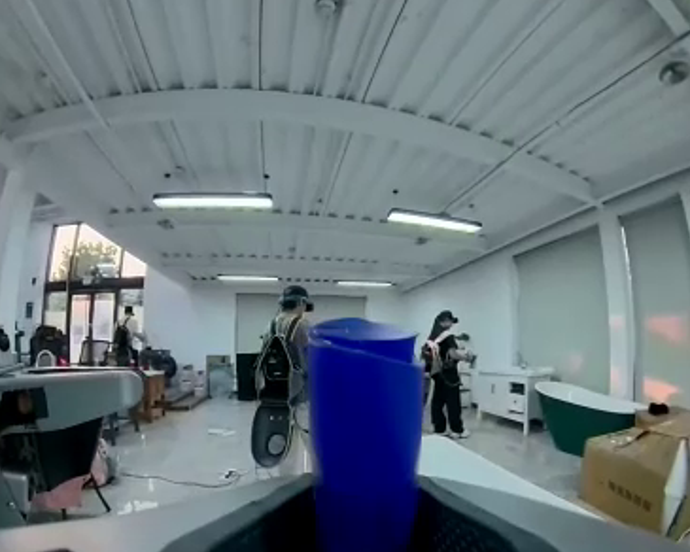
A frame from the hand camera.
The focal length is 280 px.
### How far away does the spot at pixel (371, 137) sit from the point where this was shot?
2.4 m

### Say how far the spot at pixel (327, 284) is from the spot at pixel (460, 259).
2.4 m

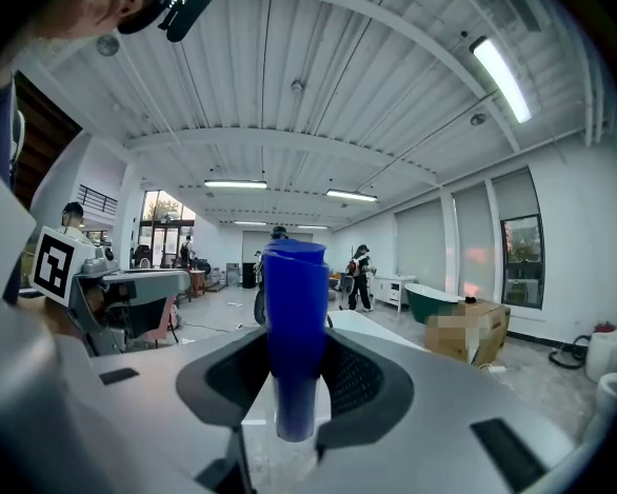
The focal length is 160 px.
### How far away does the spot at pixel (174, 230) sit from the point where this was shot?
5.1 m

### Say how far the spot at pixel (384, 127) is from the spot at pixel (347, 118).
0.5 m

